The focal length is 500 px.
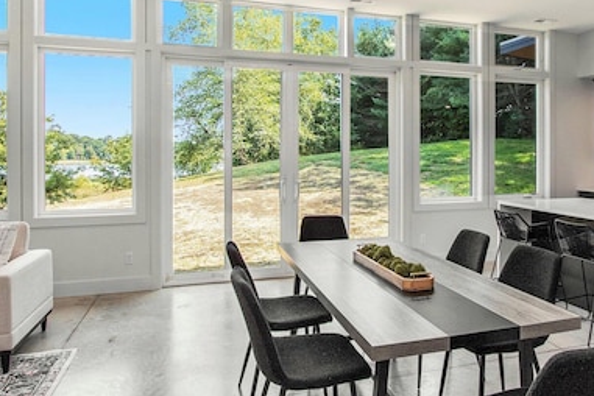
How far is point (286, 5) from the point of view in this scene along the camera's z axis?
5.28m

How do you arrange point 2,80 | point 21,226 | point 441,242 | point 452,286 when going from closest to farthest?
1. point 452,286
2. point 21,226
3. point 2,80
4. point 441,242

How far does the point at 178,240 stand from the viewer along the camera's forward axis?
17.5ft

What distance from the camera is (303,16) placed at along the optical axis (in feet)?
17.6

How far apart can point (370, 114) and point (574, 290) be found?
2.78 metres

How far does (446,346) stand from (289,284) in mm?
3635

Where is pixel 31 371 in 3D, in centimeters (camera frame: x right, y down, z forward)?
(-160, 105, 337)

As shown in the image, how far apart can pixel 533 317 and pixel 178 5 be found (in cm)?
459

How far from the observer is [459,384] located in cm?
292

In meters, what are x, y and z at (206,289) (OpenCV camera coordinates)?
(-0.87, 0.89, 5.15)

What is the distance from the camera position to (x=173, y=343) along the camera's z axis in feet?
12.3

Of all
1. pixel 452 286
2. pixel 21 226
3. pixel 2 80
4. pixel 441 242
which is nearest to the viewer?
pixel 452 286

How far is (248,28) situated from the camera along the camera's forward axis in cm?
526

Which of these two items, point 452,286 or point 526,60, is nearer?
point 452,286

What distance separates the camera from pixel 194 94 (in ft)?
17.2

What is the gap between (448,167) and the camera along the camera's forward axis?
5.86 m

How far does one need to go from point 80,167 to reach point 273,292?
7.33 ft

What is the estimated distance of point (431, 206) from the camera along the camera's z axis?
18.9ft

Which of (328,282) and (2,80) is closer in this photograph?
(328,282)

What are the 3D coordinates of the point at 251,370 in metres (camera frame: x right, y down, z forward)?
(-0.27, 1.07, 3.29)

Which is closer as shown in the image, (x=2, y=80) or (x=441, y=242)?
(x=2, y=80)

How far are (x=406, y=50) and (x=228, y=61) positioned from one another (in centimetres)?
202

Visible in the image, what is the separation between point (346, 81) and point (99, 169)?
2699 mm
